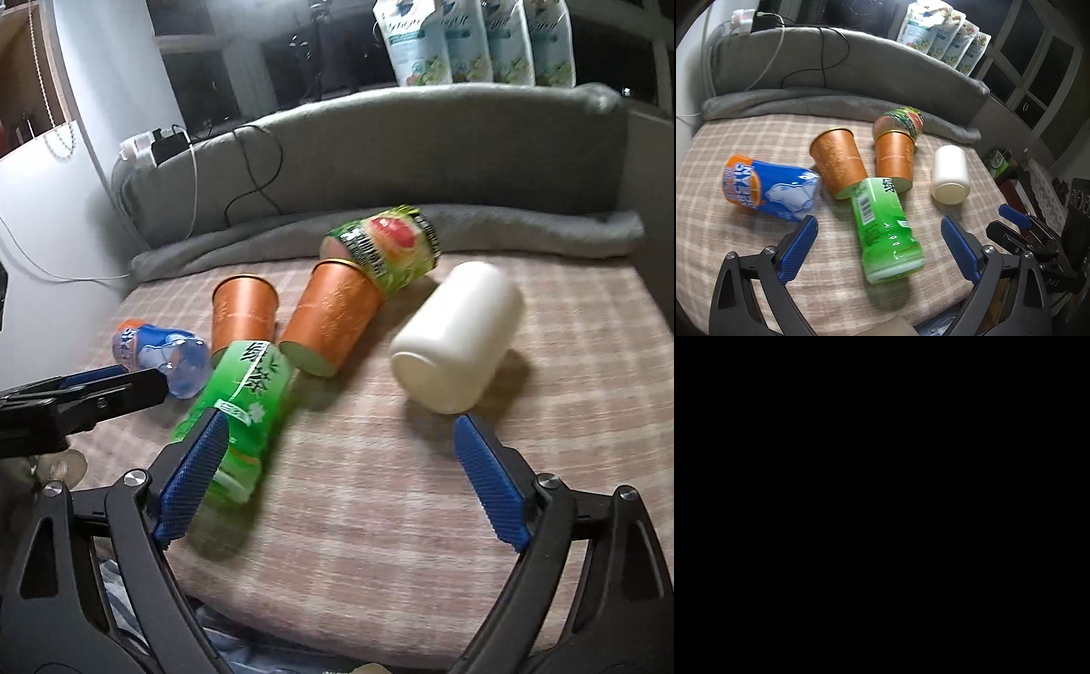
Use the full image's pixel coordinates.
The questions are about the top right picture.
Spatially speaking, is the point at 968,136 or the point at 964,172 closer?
the point at 964,172

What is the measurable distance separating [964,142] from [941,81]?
201 mm

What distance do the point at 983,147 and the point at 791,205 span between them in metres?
0.734

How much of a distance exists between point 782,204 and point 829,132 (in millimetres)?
111

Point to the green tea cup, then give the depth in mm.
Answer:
(887, 231), 144 mm

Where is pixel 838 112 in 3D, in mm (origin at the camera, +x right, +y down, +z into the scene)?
(-90, -130, 323)

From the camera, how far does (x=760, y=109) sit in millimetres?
253

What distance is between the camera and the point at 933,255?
197 mm

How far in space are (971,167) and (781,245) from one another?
44.5 cm

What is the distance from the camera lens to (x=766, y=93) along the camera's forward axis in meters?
0.249

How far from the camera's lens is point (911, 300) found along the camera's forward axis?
146mm

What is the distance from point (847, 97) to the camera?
12.46 inches

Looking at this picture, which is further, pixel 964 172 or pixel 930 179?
pixel 930 179

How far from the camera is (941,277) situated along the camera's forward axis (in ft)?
0.578

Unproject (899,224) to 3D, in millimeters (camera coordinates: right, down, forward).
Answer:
(19, 52, 151)

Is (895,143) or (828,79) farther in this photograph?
(828,79)

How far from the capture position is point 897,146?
234mm

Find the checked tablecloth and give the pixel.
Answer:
[741,248]

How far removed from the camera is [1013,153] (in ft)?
2.309
